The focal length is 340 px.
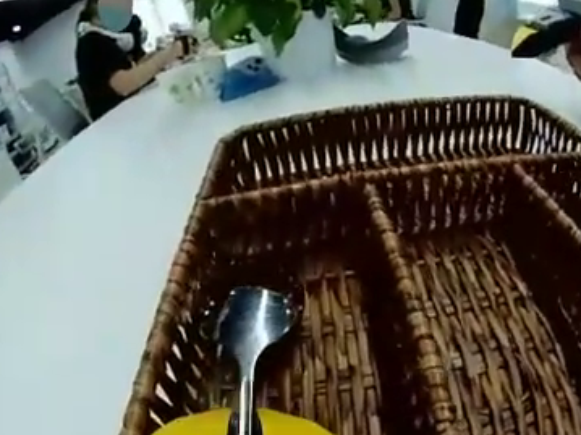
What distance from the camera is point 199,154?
38.3cm

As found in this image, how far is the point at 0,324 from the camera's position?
0.201 m

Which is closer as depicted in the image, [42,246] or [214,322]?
[214,322]

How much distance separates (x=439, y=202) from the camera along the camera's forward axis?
6.38 inches

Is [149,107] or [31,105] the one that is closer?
[149,107]

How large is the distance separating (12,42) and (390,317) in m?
5.909

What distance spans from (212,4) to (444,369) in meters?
0.557

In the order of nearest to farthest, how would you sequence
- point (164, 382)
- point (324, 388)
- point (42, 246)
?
1. point (164, 382)
2. point (324, 388)
3. point (42, 246)

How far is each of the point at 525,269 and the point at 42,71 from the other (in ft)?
19.011

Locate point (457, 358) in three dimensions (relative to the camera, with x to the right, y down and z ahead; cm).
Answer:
(6.9, 5.4, 11.7)

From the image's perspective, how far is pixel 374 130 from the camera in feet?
0.781

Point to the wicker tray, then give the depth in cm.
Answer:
[390, 133], 23.9 cm

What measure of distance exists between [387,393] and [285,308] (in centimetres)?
5.2

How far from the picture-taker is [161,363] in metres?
0.094

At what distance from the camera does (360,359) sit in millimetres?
127

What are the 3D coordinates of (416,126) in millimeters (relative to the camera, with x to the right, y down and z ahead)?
(94, -67, 236)

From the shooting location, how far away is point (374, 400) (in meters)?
0.111

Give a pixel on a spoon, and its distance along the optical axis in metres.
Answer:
(251,359), 0.115 metres

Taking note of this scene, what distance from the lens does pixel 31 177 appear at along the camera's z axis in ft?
1.929
